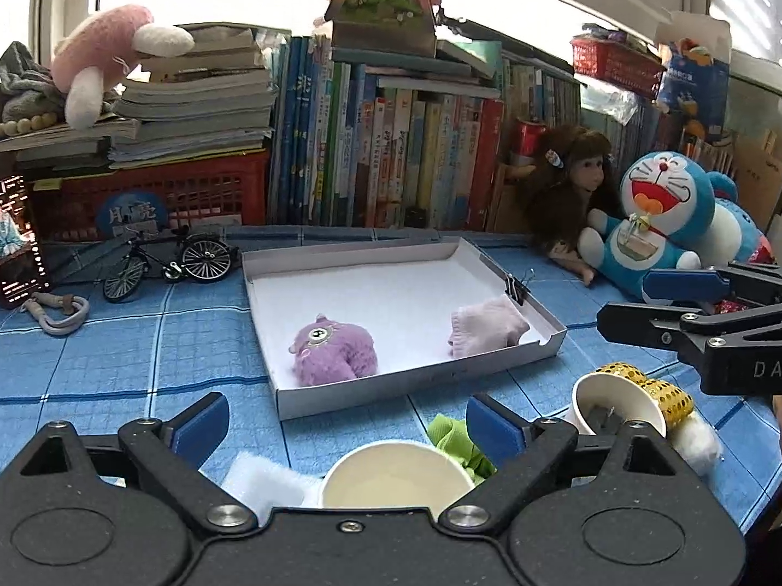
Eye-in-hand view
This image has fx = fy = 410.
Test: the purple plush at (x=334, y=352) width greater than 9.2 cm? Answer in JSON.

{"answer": false}

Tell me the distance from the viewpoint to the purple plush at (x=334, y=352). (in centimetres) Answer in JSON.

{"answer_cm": 33.4}

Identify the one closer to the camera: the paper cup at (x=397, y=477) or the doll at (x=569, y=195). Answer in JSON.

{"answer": "paper cup"}

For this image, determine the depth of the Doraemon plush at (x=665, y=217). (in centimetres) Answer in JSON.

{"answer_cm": 44.9}

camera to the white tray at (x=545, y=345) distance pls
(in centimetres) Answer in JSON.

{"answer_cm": 37.3}

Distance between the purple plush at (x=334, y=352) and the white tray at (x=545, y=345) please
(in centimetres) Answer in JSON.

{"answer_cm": 21.0}

